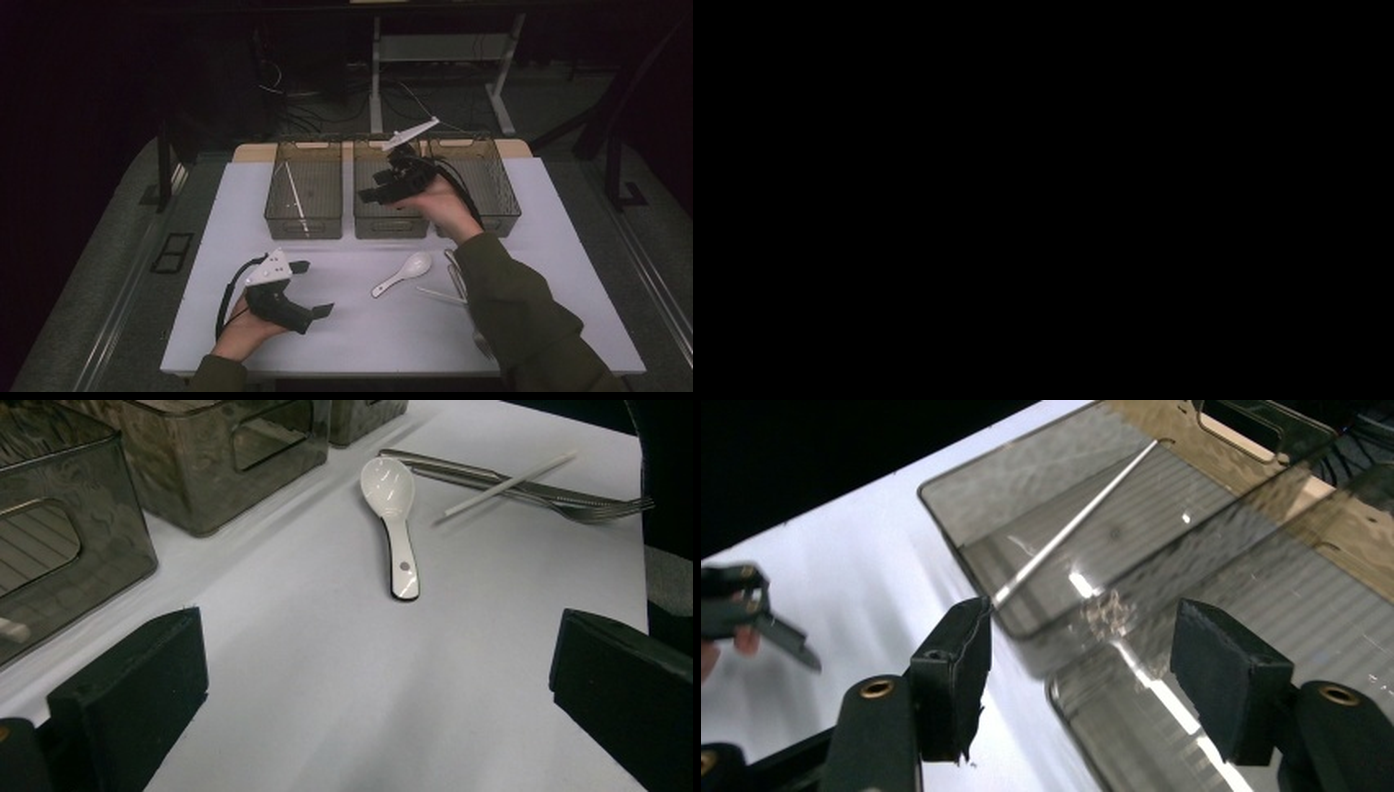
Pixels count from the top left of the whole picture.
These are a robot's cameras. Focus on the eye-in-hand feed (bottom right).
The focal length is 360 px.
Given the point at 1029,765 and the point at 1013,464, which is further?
the point at 1013,464

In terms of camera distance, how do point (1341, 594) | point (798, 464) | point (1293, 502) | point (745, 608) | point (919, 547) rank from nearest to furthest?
point (745, 608) < point (1341, 594) < point (1293, 502) < point (919, 547) < point (798, 464)

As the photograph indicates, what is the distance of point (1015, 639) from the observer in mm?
189

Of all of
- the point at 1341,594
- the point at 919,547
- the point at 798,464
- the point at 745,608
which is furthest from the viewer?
the point at 798,464

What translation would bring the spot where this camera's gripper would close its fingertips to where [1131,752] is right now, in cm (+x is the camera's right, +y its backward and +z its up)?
(4.4, -10.7, -9.1)

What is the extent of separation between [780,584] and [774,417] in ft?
0.722

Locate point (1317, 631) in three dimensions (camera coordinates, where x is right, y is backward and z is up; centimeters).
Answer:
(18.8, -24.5, -2.5)

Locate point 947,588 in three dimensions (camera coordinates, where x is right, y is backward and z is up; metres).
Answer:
(-0.087, -0.309, 0.006)

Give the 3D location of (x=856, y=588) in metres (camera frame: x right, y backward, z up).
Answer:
(-0.174, -0.324, 0.007)

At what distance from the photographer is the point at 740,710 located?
276 mm

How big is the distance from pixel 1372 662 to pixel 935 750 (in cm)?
28.2

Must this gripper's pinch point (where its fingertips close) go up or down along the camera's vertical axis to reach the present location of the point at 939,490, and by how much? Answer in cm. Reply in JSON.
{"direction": "up", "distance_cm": 8.8}

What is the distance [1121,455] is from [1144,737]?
26.8 cm

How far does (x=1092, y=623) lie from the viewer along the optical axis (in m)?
0.213

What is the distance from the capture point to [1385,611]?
0.245 metres

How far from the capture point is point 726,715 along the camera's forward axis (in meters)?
0.275

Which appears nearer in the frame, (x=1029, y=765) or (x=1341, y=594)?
(x=1029, y=765)

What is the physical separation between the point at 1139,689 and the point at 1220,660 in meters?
0.170

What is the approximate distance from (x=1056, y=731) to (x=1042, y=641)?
0.250 ft

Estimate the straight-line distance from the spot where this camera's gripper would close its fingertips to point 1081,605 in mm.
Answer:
82

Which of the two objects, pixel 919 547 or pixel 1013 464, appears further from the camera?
pixel 919 547

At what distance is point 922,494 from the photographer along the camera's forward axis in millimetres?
264

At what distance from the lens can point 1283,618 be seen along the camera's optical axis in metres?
0.253

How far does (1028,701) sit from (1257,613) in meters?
0.177

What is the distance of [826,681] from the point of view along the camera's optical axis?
27.9cm

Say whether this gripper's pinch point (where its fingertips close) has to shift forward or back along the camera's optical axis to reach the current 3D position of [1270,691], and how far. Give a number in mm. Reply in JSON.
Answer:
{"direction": "back", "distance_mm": 45}

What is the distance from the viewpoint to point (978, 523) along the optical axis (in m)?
0.318
